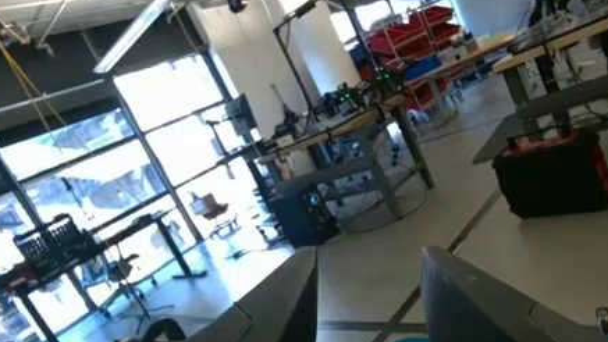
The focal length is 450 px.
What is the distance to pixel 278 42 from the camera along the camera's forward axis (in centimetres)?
558.7

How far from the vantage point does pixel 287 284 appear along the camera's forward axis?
0.270 feet

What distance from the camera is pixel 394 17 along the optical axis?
4992 millimetres

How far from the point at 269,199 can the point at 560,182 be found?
2576mm

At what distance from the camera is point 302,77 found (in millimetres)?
5539

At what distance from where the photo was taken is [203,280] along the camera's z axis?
4.478 metres

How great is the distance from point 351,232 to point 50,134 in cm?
322.7

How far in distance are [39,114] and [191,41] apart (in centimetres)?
182.4

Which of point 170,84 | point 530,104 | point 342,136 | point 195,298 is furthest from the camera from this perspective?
point 170,84

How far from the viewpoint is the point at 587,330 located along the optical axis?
0.209ft

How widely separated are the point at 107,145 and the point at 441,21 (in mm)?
3835

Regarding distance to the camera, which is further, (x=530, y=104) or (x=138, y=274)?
(x=138, y=274)

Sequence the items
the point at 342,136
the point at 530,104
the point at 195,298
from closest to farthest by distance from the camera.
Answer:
the point at 530,104 → the point at 342,136 → the point at 195,298

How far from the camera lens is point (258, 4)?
18.568 ft

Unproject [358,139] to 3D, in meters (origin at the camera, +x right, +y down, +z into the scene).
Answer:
(0.425, -0.240, 3.502)

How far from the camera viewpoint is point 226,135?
546.1cm

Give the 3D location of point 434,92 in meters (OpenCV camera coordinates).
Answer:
(1.571, -0.939, 5.366)

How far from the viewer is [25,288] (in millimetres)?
4270

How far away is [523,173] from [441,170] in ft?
6.153

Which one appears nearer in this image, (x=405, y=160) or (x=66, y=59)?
(x=405, y=160)

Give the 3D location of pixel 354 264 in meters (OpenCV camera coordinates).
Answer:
(0.351, 0.653, 3.103)

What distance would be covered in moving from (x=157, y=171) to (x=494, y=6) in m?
4.180

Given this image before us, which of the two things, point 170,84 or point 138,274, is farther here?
point 170,84
